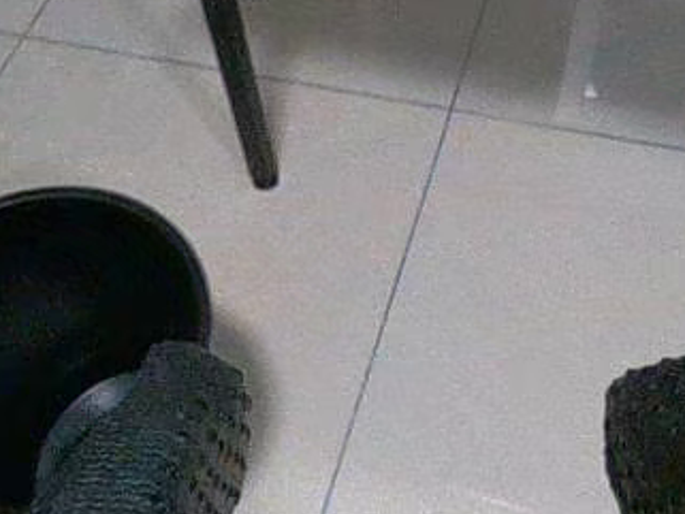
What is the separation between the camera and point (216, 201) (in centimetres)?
95.4

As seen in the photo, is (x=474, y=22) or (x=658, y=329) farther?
(x=474, y=22)

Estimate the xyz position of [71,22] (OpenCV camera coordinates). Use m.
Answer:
(-0.341, -0.294, 1.122)

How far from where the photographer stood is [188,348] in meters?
0.097

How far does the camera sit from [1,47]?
43.77 inches

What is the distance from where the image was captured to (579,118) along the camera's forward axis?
38.09 inches

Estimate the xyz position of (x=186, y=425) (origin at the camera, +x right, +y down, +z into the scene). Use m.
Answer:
(-0.014, 0.016, 0.079)

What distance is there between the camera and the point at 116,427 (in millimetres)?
77

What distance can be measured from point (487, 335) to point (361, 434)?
15.7 cm

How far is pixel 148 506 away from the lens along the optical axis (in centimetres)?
6.7

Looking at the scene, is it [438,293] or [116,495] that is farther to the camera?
[438,293]

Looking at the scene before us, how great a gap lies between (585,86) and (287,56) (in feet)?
1.154

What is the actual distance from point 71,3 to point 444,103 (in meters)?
0.507

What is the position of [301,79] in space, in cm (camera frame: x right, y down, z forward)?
(-4.7, -20.7, 103.7)

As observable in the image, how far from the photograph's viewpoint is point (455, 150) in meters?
0.962

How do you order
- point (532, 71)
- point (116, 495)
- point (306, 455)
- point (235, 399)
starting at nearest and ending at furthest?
point (116, 495) < point (235, 399) < point (306, 455) < point (532, 71)

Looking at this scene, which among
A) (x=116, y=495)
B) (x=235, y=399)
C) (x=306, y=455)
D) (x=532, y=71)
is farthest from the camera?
(x=532, y=71)

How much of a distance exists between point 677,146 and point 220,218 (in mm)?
500

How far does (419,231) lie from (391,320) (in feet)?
0.358

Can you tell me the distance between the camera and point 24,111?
105.0 cm

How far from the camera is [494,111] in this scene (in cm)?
98.5

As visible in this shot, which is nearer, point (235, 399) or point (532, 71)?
point (235, 399)

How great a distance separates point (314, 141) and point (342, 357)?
0.268 m
